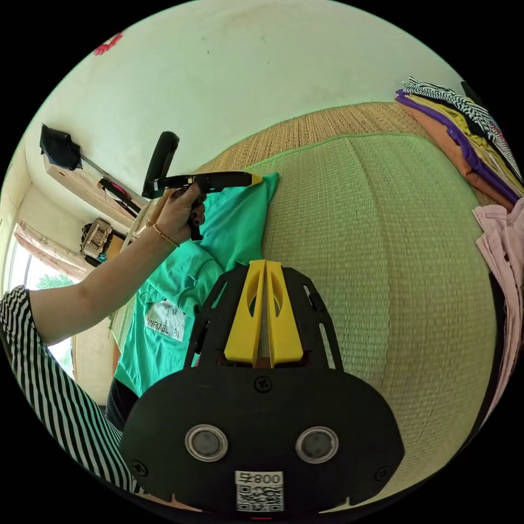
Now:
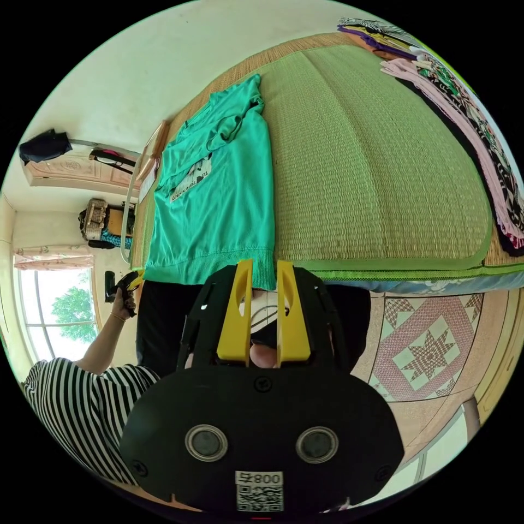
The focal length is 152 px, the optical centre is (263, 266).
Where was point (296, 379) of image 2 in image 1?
on the gripper
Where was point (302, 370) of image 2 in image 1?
on the gripper
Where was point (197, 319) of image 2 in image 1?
on the gripper
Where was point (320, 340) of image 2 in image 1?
on the gripper
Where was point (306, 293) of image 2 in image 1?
on the gripper
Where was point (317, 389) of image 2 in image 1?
on the gripper
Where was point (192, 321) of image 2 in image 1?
on the gripper
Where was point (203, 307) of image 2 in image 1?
on the gripper
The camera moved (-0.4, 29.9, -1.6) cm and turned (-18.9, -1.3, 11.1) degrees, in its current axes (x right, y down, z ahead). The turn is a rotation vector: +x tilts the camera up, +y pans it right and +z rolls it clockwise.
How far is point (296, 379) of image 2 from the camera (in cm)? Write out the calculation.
Same point in image 1: it moves with the camera, so can't triangulate
Estimated depth ≈ 4.5 cm
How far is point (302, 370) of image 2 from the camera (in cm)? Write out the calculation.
Same point in image 1: it moves with the camera, so can't triangulate
Estimated depth ≈ 4.8 cm
